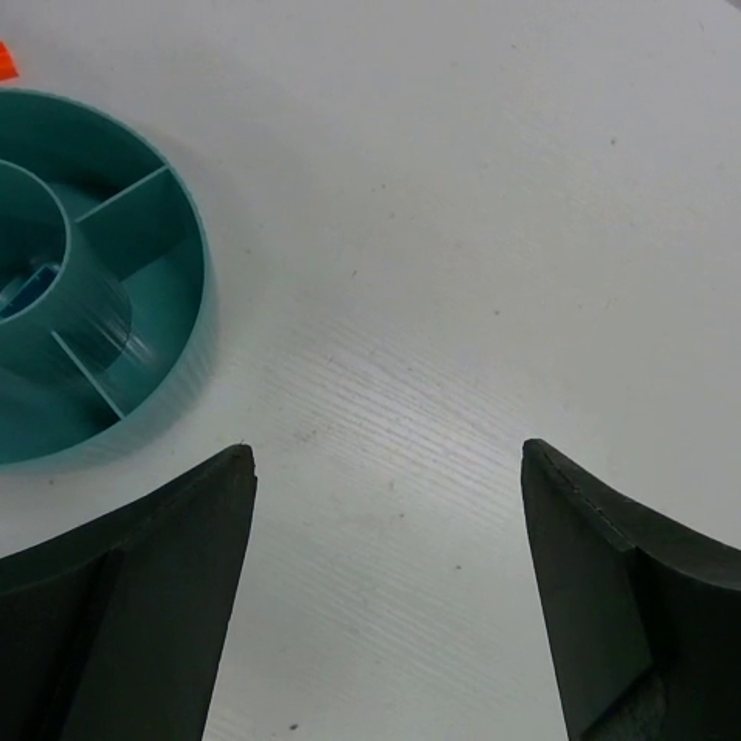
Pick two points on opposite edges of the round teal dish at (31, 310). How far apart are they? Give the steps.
Actual size ≈ 15.2 cm
Edge pixels: (58, 98), (58, 451)
Size in pixels = 451 − 98 = 353 px
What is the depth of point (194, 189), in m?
0.343
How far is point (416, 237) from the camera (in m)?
0.365
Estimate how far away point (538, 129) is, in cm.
40.1
